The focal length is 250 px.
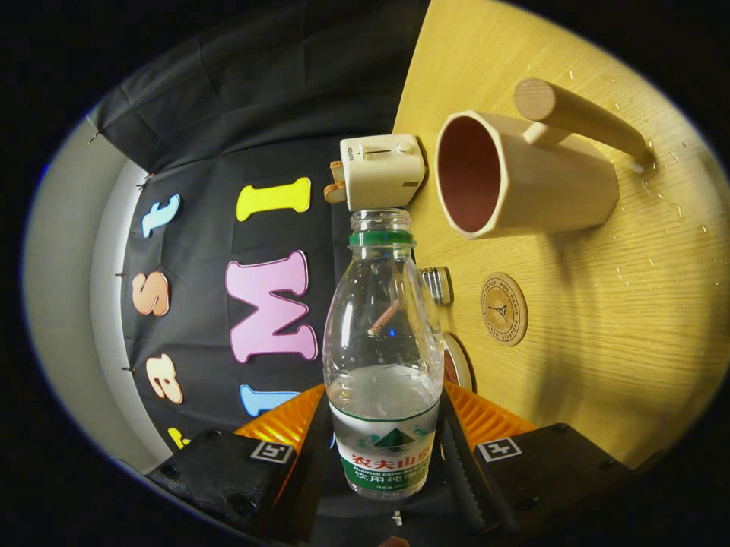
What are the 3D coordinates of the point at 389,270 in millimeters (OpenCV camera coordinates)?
(11, -2, 108)

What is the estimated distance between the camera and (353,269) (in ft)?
0.37

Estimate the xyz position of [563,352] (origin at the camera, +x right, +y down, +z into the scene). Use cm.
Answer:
(19.2, 8.8, 17.4)

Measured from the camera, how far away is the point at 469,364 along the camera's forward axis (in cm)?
36.7

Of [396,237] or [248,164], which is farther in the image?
[248,164]

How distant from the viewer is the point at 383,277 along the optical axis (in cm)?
10.7

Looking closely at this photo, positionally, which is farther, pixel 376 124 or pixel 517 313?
pixel 376 124

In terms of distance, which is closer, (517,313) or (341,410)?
(341,410)

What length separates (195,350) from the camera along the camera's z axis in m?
0.68

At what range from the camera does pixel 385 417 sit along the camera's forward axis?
0.297 ft

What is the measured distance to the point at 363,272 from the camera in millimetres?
109

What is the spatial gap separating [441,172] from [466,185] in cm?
2.1

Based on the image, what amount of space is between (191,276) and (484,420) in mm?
973

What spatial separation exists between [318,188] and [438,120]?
53.9 cm

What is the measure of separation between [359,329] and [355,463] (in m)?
0.09

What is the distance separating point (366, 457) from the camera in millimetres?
93

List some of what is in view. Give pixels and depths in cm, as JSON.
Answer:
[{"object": "bottle", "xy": [382, 357], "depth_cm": 9.8}, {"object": "toaster", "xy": [382, 171], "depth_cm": 41.9}]

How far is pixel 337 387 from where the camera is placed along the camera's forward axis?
10.2cm
